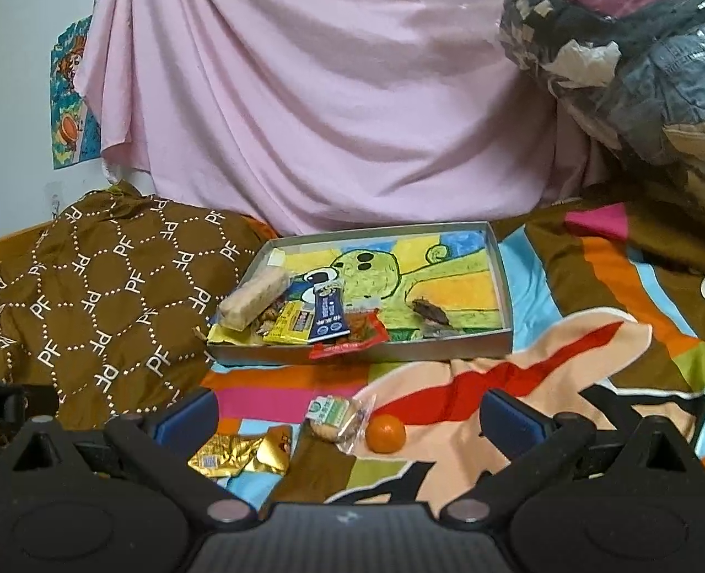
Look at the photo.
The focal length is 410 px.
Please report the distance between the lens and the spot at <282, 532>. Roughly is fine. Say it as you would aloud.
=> Fifty millimetres
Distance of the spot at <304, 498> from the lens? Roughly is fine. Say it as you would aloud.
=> Two hundred ninety-eight millimetres
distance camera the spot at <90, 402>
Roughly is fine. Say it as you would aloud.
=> Three hundred sixty-four millimetres
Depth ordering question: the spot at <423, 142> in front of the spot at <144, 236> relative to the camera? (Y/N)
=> N
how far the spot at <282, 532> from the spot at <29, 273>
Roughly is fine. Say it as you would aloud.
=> Five hundred ninety-five millimetres
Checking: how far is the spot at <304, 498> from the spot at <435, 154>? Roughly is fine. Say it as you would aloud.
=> Five hundred fifty-one millimetres
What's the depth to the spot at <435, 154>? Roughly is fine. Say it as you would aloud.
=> Six hundred forty-five millimetres
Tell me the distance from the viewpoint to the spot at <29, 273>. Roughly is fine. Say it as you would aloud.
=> Four hundred forty-three millimetres
